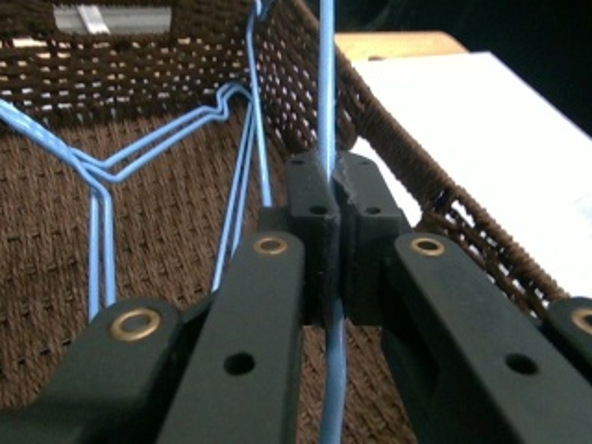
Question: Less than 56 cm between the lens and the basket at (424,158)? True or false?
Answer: True.

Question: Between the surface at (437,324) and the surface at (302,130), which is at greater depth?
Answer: surface at (302,130)

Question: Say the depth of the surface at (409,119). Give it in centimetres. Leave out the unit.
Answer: 49.2

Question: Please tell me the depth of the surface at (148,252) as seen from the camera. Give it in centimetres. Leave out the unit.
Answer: 27.3

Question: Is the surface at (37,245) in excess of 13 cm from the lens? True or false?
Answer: True.

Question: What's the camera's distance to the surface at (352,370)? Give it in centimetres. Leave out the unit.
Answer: 26.5

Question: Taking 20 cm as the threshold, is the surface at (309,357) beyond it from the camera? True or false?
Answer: True.

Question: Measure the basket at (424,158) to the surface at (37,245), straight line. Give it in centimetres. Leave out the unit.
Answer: 24.9

